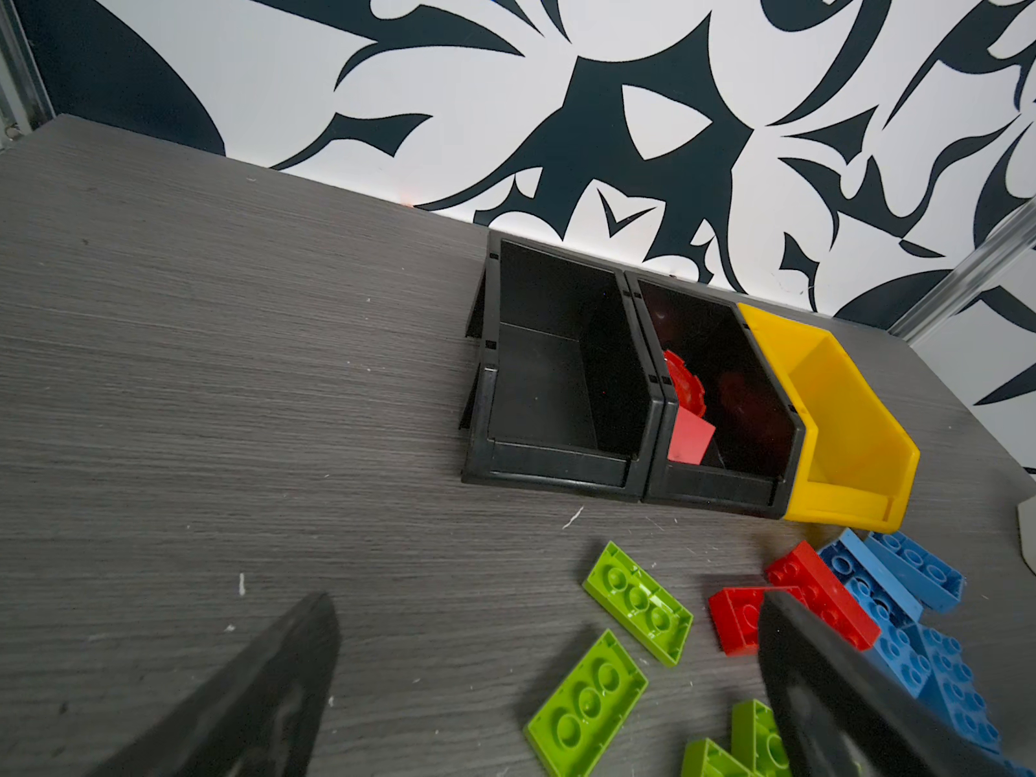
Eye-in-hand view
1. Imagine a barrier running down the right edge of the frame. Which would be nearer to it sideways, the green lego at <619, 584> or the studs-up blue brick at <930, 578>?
The studs-up blue brick.
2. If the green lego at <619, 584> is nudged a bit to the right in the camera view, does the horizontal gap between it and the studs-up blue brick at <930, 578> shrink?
Yes.
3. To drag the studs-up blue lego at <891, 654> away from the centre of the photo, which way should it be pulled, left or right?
Right.
